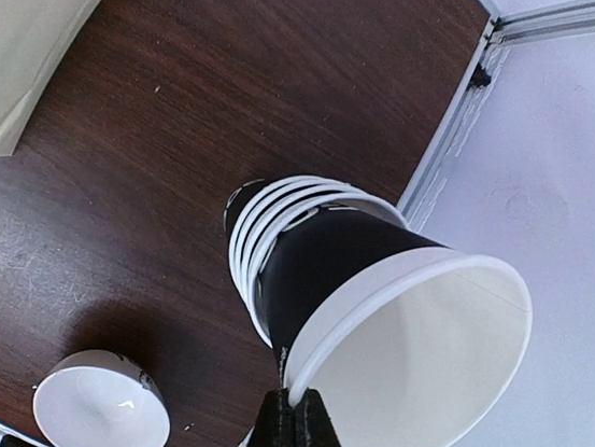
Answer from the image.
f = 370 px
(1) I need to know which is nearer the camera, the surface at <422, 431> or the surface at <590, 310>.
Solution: the surface at <422, 431>
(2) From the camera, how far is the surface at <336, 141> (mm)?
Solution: 326 millimetres
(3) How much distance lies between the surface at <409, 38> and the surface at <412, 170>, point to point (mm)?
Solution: 139 millimetres
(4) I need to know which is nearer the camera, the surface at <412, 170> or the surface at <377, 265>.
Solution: the surface at <377, 265>
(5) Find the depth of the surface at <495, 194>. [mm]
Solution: 341 millimetres
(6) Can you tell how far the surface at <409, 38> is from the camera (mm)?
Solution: 331 millimetres
